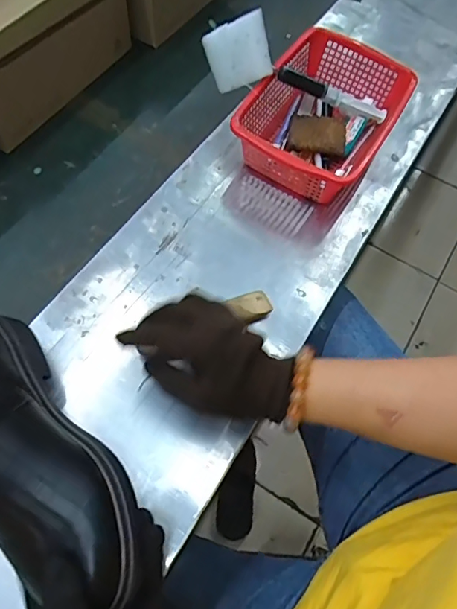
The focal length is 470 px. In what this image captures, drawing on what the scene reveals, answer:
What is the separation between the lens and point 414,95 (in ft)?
2.114

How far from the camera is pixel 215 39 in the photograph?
1.712 ft

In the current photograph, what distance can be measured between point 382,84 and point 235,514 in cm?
92.1

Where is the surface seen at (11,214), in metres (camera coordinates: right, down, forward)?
(-0.243, -0.100, 0.531)

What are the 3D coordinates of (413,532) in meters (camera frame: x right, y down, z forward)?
(0.139, 0.171, 0.356)

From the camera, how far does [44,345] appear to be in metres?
0.438

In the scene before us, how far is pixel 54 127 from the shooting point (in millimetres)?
599

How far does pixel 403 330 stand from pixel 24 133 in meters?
1.127

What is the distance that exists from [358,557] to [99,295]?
1.048 ft

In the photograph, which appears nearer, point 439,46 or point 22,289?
point 22,289

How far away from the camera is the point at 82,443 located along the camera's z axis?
347 mm

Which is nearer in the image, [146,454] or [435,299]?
[146,454]

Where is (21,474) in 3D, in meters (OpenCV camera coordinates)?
(-0.132, 0.109, 0.303)

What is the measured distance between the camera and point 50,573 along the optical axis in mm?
292

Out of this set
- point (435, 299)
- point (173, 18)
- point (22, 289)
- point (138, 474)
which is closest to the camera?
point (138, 474)

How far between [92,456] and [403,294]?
4.138ft

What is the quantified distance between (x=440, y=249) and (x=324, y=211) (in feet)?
3.667

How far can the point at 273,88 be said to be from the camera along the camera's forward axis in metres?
0.568

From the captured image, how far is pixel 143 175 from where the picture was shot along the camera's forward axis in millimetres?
574

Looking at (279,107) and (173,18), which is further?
(173,18)

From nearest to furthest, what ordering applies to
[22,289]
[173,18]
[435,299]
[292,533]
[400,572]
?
[400,572], [22,289], [173,18], [292,533], [435,299]

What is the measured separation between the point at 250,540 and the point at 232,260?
0.825 m

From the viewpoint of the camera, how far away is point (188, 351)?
13.94 inches
